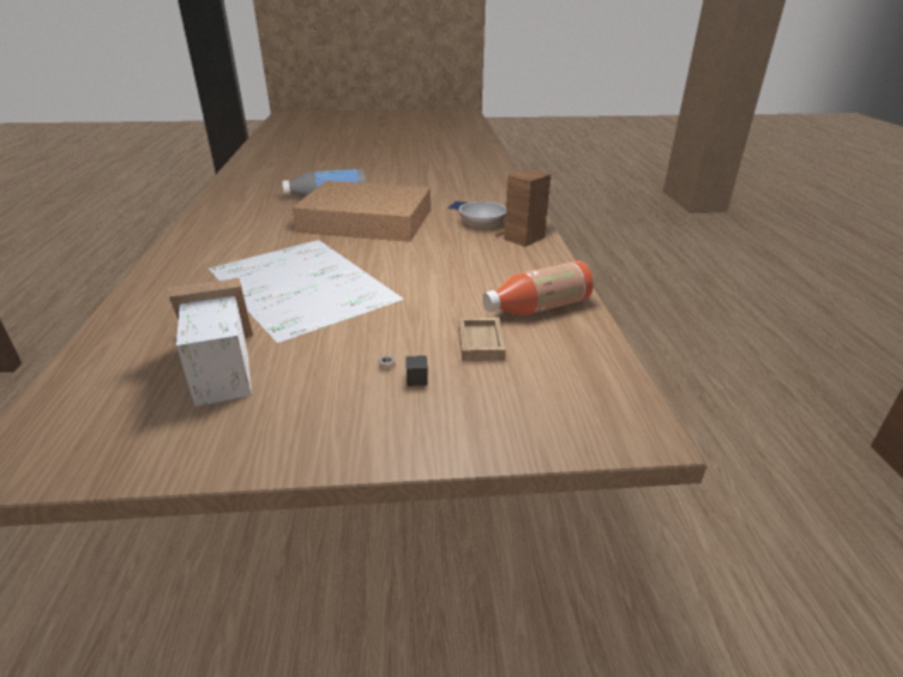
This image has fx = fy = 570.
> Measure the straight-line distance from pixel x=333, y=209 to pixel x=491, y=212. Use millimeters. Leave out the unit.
324
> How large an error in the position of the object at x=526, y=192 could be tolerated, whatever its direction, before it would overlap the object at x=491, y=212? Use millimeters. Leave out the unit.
30
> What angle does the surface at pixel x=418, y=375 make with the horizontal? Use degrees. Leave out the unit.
89
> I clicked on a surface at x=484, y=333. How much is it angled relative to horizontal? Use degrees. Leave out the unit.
1
